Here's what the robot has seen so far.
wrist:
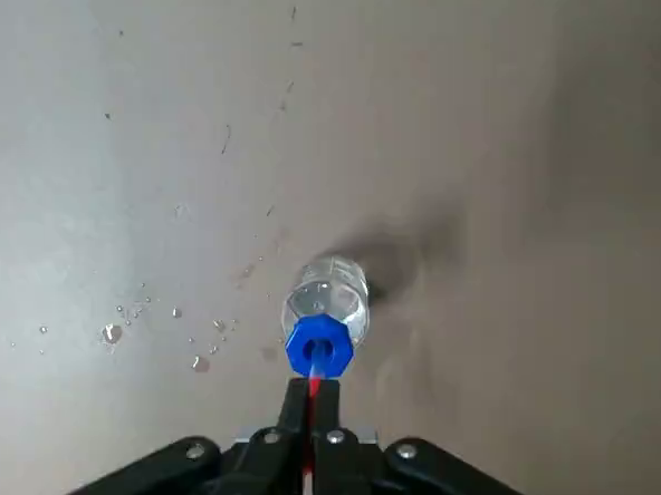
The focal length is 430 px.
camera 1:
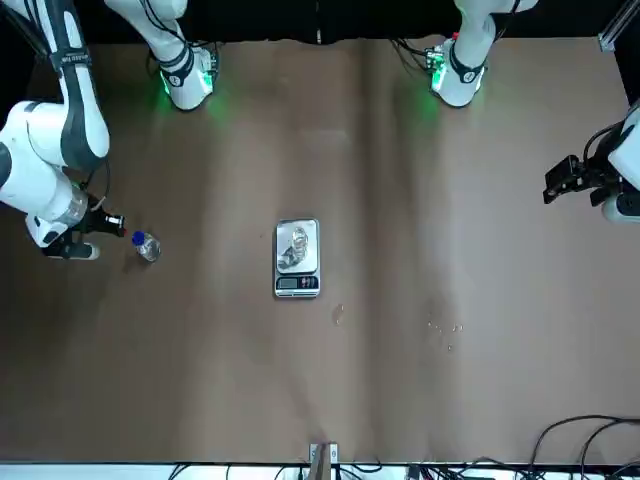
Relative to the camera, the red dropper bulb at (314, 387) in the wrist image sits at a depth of 14.5 cm.
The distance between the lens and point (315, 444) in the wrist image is 10.7 cm.
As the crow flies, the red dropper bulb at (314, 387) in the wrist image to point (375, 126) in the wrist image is 20.9 cm.
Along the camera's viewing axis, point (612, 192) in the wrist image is 30.7 cm out.
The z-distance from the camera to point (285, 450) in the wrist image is 10.5 cm.
